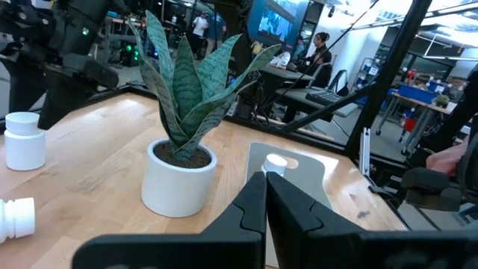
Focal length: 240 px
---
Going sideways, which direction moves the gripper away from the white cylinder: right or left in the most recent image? right
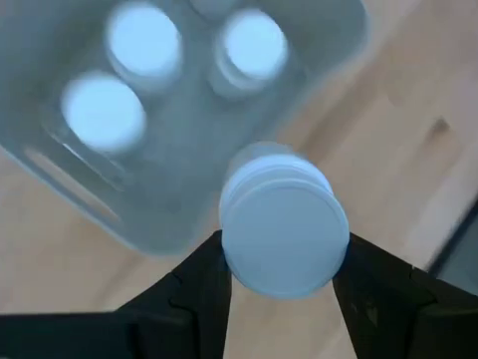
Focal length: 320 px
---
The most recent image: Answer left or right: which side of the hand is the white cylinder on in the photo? left
